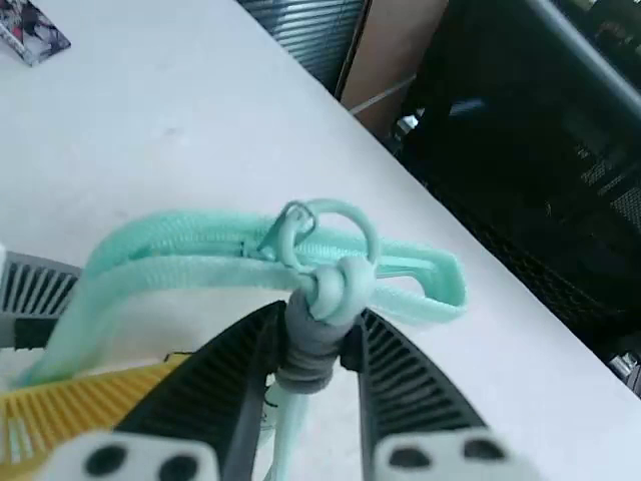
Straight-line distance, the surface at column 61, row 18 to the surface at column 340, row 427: 18.3 inches.
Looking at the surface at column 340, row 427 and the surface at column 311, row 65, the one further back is the surface at column 311, row 65.
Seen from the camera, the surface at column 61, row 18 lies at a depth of 17.6 inches.
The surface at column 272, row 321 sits 4.9 inches from the camera.
